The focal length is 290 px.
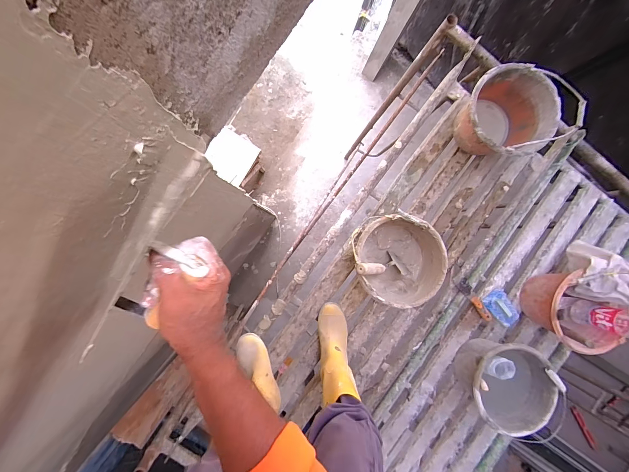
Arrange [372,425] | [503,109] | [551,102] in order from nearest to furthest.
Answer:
[372,425] < [551,102] < [503,109]

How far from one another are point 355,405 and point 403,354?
1.470ft

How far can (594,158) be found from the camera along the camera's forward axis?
119.9 cm

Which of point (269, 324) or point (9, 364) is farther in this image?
point (269, 324)

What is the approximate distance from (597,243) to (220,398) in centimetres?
152.8

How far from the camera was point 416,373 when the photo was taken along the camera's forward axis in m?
1.05

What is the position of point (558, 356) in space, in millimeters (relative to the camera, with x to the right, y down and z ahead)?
(933, 459, 1090)

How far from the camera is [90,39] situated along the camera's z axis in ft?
0.52

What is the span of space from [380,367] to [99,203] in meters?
1.04

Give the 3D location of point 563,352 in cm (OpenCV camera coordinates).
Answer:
(93.8, 43.8, 107.4)

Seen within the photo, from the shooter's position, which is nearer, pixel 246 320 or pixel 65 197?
pixel 65 197

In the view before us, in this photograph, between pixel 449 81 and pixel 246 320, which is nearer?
pixel 449 81

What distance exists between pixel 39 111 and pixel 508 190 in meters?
1.31

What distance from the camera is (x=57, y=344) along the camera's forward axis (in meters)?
0.36

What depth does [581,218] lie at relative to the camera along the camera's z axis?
3.751 ft

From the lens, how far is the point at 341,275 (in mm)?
1010

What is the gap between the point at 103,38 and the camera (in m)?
0.16

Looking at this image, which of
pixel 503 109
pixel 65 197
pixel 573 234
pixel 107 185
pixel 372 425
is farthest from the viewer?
pixel 573 234

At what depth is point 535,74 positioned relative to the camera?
0.88 m

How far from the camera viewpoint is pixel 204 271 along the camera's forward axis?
0.994 feet

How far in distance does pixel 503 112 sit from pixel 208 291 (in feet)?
3.89

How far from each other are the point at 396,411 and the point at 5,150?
122.2cm

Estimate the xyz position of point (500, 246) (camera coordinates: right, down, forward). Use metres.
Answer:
(0.713, 0.039, 1.092)
